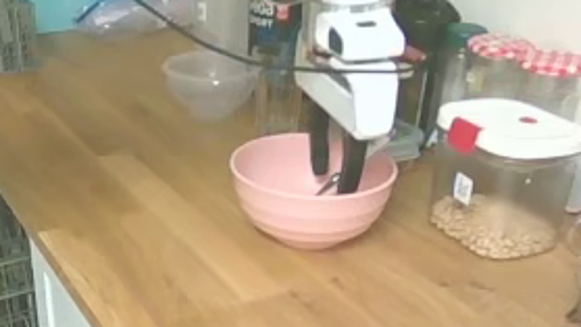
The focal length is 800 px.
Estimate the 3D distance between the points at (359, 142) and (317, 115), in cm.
10.1
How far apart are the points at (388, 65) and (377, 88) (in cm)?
2.5
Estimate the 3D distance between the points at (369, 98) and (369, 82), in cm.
1.6
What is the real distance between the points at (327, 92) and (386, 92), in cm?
9.3
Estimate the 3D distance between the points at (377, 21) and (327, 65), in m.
0.083
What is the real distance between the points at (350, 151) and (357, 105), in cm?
7.7
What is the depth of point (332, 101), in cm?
86.6
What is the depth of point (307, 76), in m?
0.932
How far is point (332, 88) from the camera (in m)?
0.862
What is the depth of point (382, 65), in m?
0.792
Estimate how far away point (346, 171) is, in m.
0.880
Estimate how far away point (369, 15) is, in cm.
80.9
